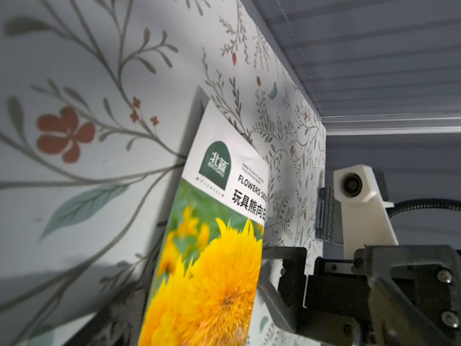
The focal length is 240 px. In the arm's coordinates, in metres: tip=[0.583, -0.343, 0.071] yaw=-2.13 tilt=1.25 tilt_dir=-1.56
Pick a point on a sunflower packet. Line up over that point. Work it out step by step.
Sunflower packet: pixel (194, 333)
Where the gripper would land: (176, 278)
Offset right in the image: about 0.013 m
Offset up in the image: about -0.028 m
Image right, in the arm's axes = (cos(yaw), sin(yaw)) = (cos(-2.13), sin(-2.13)) = (-0.531, -0.848)
Image up, in the arm's axes = (-sin(yaw), cos(yaw)) = (0.848, -0.531)
Move = offset right * image right + offset up * image up = 0.013 * (-0.531, -0.848) + (-0.028) * (0.848, -0.531) = (-0.031, 0.004) m
Goal = tip + move = (0.583, -0.343) + (-0.031, 0.004) = (0.552, -0.339) m
Distance to move = sqrt((-0.031)^2 + 0.004^2) = 0.031 m
Lined up already (within 0.02 m)? 0.031 >= 0.02, so no
